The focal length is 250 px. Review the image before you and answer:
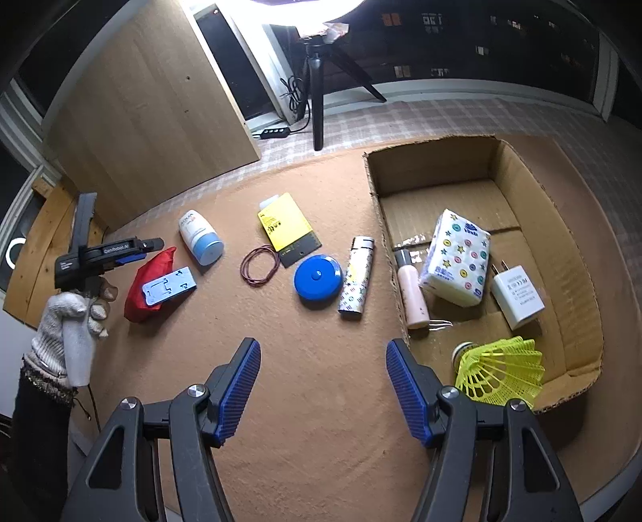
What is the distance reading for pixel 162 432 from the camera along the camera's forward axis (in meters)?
0.058

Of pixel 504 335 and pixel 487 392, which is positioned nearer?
pixel 487 392

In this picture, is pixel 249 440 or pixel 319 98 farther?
pixel 319 98

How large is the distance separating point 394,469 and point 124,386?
1.355 ft

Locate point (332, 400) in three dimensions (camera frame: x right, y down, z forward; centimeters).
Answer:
(0.9, 11.0, 20.1)

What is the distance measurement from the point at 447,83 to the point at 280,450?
26.12 inches

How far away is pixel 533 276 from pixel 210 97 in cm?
50.9

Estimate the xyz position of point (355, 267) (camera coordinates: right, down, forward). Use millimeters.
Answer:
(32, -9, 241)

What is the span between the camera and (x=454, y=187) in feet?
0.813

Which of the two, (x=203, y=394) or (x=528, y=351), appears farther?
(x=528, y=351)

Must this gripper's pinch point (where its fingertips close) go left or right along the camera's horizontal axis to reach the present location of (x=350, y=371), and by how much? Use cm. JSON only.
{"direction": "right", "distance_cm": 2.4}

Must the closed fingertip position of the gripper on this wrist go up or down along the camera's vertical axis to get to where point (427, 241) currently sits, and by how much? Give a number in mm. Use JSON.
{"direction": "up", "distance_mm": 72}

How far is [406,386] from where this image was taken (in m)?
0.084

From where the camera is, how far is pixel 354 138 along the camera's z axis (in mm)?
354

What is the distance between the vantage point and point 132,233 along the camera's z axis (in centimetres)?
47.6

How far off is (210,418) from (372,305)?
0.184m

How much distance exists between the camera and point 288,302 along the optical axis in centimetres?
25.8

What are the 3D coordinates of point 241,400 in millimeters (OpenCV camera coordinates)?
(-31, 48, 84)

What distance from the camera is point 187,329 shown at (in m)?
0.286

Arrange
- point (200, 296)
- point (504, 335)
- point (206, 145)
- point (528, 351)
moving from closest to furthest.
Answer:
point (528, 351), point (504, 335), point (200, 296), point (206, 145)

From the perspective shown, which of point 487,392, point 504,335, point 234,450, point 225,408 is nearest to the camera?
point 225,408

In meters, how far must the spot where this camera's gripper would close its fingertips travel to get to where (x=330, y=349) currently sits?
0.099

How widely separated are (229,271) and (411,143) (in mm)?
265

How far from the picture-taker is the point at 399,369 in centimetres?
9.5

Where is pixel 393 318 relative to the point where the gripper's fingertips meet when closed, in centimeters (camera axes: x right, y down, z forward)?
(6.3, 0.2, 8.7)

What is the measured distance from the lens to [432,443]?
59 millimetres

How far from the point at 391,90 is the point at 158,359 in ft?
2.060
